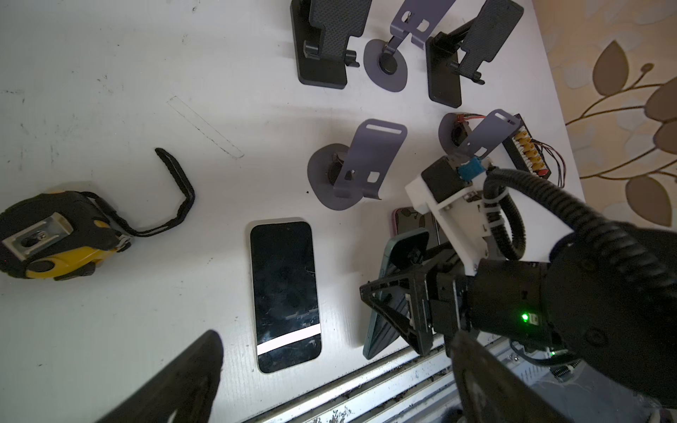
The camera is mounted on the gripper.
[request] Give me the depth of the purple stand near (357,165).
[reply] It's roughly 24.7 cm from the lens.
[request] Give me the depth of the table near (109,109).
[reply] It's roughly 23.2 cm from the lens.
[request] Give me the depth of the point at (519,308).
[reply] It's roughly 16.6 cm from the lens.
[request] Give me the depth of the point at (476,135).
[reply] It's roughly 36.0 cm from the lens.
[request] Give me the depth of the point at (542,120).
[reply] It's roughly 54.4 cm from the lens.
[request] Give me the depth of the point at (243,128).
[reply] It's roughly 27.9 cm from the lens.
